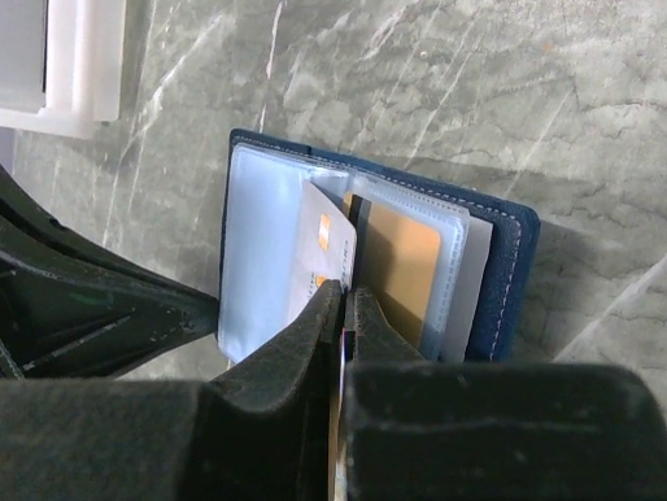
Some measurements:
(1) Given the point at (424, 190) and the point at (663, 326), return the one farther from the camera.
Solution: the point at (424, 190)
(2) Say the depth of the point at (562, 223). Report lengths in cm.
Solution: 12.5 cm
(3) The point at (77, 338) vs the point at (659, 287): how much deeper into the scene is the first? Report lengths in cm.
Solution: 11.3 cm
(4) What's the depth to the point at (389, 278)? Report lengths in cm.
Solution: 14.1 cm
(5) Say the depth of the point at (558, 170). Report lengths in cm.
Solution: 12.4 cm
